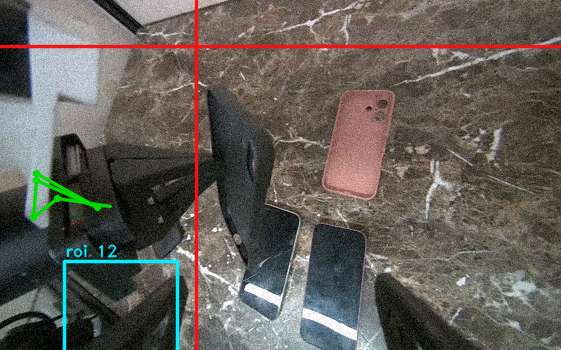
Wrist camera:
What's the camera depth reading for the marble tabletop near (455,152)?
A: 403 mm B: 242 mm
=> B
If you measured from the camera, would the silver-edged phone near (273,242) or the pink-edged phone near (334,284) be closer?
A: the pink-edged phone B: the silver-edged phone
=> A
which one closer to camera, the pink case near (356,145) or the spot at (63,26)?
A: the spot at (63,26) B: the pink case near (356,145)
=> A
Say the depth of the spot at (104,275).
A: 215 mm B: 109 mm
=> B
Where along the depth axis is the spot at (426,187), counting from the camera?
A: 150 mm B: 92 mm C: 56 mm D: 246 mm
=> D
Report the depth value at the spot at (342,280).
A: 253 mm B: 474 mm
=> A
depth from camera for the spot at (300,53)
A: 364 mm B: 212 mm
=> A
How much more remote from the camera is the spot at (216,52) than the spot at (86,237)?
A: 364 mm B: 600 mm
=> A
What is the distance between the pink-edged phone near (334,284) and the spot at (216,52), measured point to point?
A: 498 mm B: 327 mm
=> A
